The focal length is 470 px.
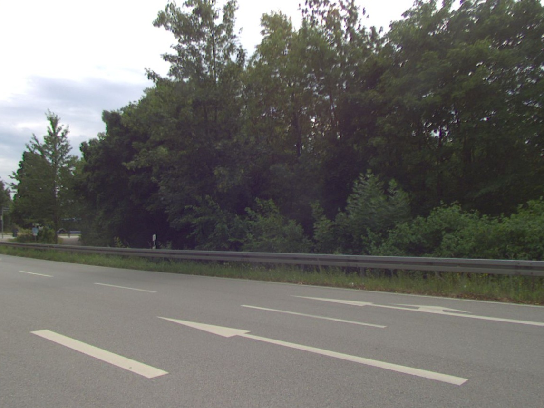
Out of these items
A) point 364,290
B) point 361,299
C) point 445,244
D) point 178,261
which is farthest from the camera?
point 178,261

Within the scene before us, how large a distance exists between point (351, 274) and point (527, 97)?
30.5 ft

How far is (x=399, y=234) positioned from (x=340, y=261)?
1.74 m

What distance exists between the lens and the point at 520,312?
855cm

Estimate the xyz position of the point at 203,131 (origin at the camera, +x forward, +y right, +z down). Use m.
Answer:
(17.98, -2.64, -2.67)

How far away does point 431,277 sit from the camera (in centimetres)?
1128

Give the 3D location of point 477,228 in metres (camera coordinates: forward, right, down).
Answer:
(12.13, 4.96, 0.58)

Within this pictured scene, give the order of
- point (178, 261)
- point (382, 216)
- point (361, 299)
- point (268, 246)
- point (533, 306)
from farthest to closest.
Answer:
point (178, 261) → point (268, 246) → point (382, 216) → point (361, 299) → point (533, 306)

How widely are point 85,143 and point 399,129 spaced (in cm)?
2347

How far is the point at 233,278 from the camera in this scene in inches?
583

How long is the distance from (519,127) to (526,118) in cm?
113

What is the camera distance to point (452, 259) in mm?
12540

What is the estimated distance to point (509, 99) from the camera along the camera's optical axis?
685 inches

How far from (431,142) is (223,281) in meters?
12.1

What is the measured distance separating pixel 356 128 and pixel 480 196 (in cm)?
592

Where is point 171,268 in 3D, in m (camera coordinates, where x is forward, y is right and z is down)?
(16.89, -3.65, 2.30)

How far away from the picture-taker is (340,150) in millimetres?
20234

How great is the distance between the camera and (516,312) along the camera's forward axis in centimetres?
859

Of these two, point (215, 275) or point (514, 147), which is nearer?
point (215, 275)

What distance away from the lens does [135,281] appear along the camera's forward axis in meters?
14.1

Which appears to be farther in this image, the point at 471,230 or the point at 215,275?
the point at 215,275

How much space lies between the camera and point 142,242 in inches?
1327

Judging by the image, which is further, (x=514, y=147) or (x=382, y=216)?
(x=514, y=147)
